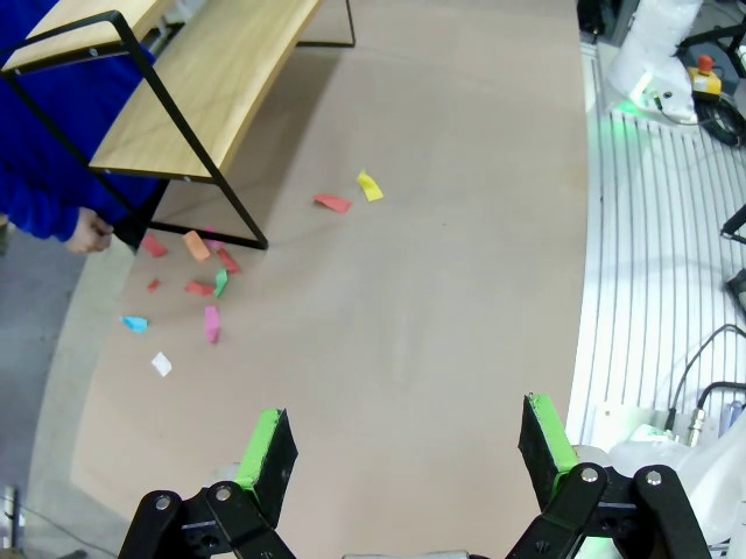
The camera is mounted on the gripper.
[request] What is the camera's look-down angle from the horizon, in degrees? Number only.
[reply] 68
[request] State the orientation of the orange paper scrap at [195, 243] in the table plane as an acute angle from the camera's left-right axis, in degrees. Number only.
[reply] 52
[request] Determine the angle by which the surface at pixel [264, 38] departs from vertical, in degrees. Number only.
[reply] 89
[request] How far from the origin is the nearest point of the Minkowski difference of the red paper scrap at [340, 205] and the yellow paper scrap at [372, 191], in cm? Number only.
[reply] 2.1
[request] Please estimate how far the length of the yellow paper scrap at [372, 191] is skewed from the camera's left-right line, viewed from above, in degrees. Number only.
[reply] 67
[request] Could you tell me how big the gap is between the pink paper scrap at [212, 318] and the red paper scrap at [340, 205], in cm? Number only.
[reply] 18.7
